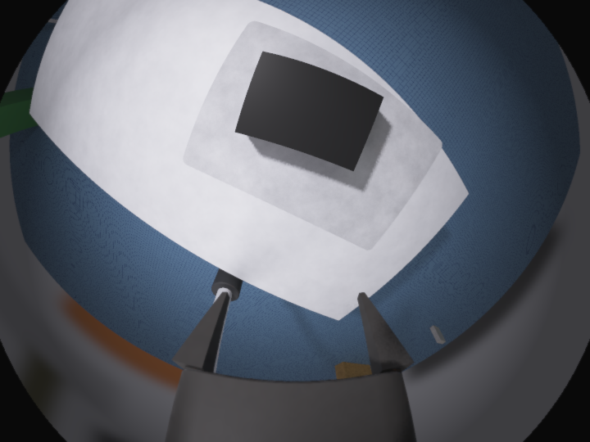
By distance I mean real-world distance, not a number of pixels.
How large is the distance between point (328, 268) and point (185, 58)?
25.01 inches

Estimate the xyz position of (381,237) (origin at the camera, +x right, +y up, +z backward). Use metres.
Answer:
(0.231, -0.045, -0.493)

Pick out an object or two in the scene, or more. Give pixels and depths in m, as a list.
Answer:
- box [308, 110]: 0.289 m

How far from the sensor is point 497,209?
118.9 cm

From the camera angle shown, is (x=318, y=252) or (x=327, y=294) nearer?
(x=318, y=252)

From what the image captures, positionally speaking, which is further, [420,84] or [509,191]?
[509,191]

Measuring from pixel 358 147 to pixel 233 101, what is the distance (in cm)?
26.1

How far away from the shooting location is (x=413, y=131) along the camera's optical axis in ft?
1.187

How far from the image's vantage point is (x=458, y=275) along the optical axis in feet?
5.070

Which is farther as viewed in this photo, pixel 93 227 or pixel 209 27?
pixel 93 227

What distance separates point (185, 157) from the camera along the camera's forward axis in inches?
14.99

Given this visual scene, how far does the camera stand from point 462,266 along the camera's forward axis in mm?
1486

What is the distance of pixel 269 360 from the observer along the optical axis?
216.3 centimetres

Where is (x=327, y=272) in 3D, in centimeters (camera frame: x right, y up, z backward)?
(9.2, -14.5, -54.2)

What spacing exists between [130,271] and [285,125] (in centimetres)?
203.4

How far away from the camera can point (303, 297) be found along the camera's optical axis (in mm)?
591

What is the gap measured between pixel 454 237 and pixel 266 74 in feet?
5.901

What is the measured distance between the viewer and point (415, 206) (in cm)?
45.2
